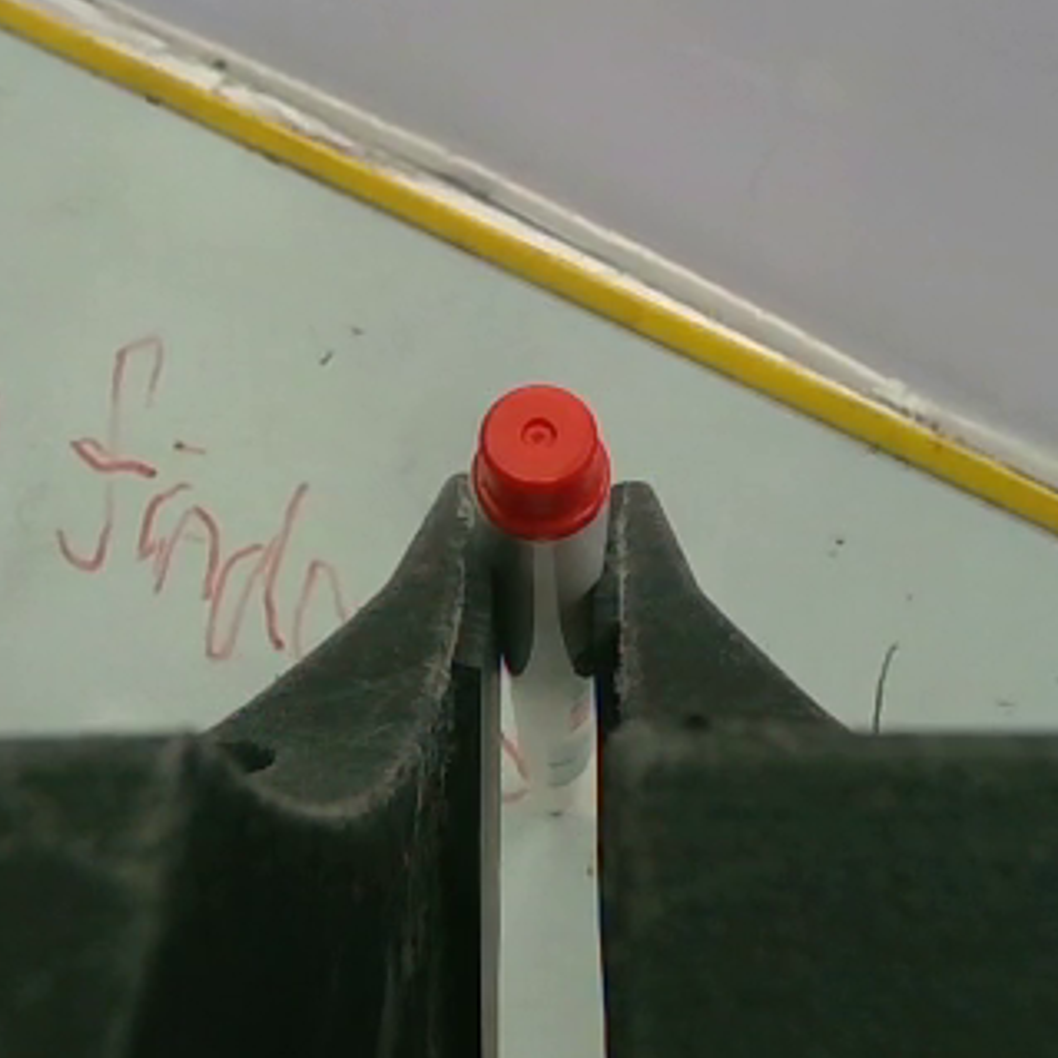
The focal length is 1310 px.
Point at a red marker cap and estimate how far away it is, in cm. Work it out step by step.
Location: (538, 475)
Opposite edges: (540, 386), (540, 538)
Apparent size = 538 − 386 = 152 px
Real size ≈ 1.2 cm
Distance from the camera = focal length × real size ÷ apparent size = 1310 × 1.2 ÷ 152 = 10.3 cm
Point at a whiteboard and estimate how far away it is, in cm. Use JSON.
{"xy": [84, 386], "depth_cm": 23.6}
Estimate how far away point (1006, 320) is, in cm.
63.3
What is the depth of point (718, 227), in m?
0.677
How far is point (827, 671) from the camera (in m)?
0.209
